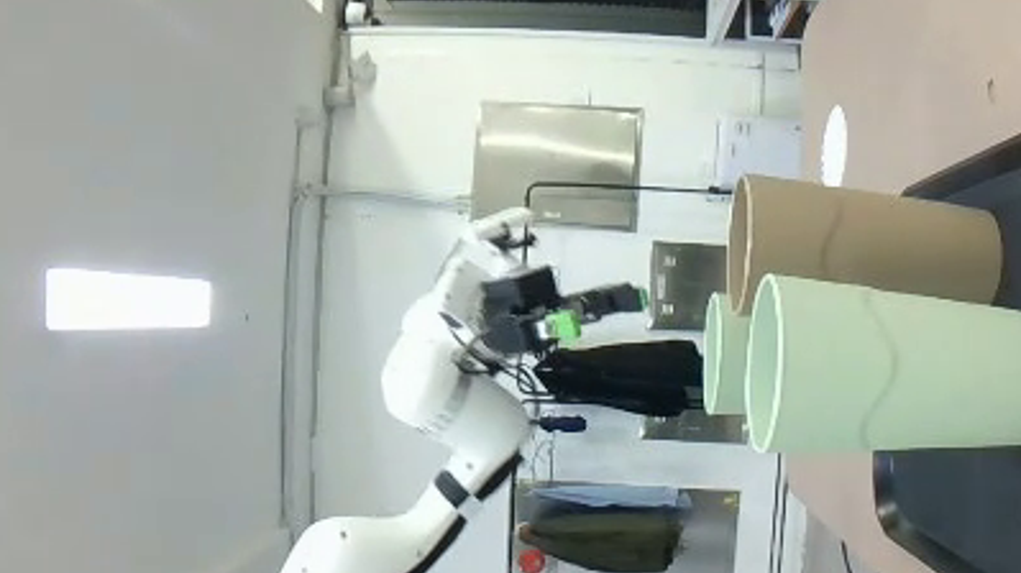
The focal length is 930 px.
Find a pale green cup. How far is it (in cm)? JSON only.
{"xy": [855, 369], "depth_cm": 40.1}
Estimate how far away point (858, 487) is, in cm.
80.8
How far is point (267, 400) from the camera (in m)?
4.038
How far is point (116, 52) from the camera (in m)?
2.506
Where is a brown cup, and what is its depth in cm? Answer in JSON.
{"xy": [794, 228], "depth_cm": 50.1}
